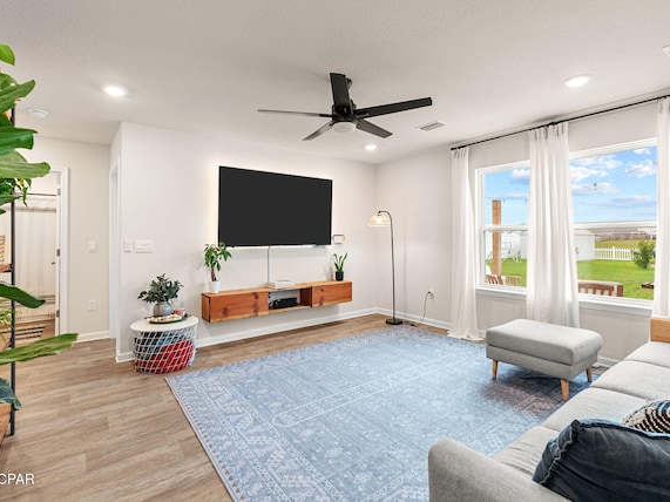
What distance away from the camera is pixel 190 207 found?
4.04 metres

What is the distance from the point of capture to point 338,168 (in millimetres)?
5398

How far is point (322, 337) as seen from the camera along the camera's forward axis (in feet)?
14.8

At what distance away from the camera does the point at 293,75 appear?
2637 mm

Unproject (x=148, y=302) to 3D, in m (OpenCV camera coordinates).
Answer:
(-1.94, 0.53, 3.61)

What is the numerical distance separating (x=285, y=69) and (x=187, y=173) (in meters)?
2.02

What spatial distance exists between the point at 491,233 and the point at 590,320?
145 cm

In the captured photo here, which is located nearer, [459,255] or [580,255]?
[580,255]

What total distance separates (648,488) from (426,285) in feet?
14.5

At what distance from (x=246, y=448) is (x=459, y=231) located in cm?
353

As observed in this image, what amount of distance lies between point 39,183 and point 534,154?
6682 mm

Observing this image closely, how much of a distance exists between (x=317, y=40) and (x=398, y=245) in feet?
12.3

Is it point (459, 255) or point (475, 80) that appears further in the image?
point (459, 255)

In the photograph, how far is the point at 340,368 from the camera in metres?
3.37

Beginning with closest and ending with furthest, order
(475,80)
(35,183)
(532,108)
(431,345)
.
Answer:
(475,80), (532,108), (431,345), (35,183)

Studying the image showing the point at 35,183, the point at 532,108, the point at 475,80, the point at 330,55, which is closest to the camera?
the point at 330,55

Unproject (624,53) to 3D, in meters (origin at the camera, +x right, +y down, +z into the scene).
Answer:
(1.94, -1.33, 2.43)

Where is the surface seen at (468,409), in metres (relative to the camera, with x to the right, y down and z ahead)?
(0.96, 1.15, 2.58)

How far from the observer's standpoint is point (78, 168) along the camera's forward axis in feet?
13.9

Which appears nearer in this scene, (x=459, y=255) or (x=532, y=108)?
(x=532, y=108)

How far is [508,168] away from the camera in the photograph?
4313mm

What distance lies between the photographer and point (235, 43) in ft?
7.33

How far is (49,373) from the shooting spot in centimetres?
323
